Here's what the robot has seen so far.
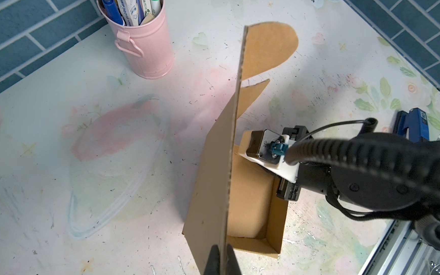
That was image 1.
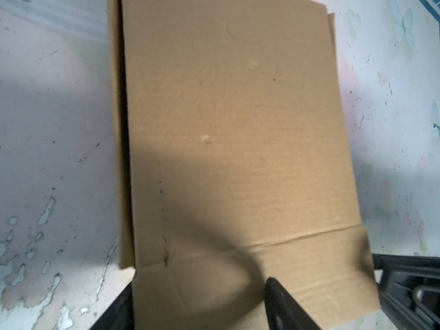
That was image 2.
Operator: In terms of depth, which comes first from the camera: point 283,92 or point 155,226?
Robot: Point 155,226.
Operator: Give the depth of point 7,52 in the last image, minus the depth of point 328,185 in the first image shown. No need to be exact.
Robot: -0.10 m.
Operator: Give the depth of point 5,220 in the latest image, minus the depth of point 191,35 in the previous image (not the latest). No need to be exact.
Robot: -0.32 m.
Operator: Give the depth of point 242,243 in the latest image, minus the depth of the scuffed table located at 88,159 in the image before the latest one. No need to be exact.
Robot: -0.23 m.
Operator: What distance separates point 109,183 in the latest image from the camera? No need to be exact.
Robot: 0.12 m.
